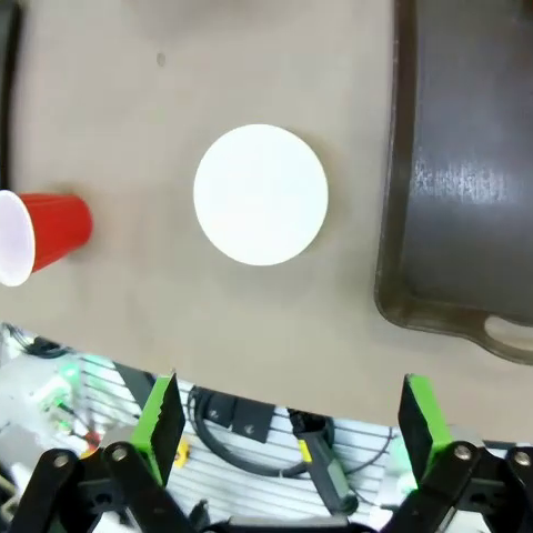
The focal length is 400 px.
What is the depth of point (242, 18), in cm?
32.4
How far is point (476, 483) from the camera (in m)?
0.088
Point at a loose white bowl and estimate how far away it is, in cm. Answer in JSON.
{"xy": [260, 194], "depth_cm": 31.4}
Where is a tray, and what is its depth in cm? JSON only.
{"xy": [503, 222], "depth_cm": 30.3}
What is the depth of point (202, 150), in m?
0.372
